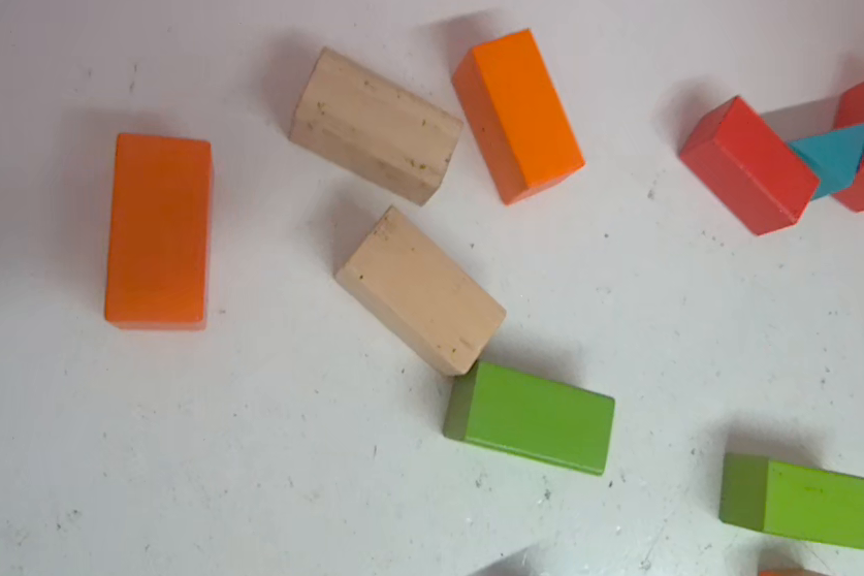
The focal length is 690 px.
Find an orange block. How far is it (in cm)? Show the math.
Position in the image: (514, 113)
Edge pixels: (485, 43), (546, 187)
Apparent size = √((546 - 485)² + (187 - 43)²) = 156 px
Real size ≈ 6.1 cm
Depth = focal length · real size / apparent size = 690 · 6.1 / 156 = 27.0 cm
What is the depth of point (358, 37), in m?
0.30
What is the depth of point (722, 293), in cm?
33.7
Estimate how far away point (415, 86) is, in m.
0.30
